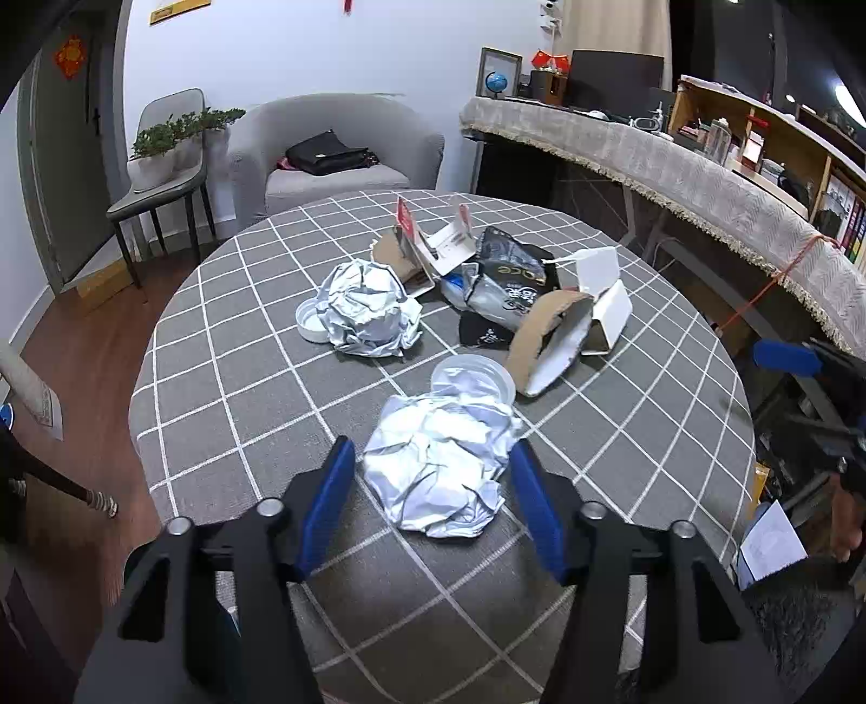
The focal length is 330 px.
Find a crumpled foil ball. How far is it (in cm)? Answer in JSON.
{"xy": [441, 465], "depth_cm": 10.0}
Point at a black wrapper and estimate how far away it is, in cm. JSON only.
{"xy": [509, 286], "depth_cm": 18.3}
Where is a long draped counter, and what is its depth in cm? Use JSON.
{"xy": [676, 168], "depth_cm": 56.9}
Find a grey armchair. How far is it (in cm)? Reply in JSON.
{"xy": [384, 131], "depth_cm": 108.8}
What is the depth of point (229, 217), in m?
1.340
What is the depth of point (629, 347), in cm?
20.9
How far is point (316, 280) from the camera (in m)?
0.227
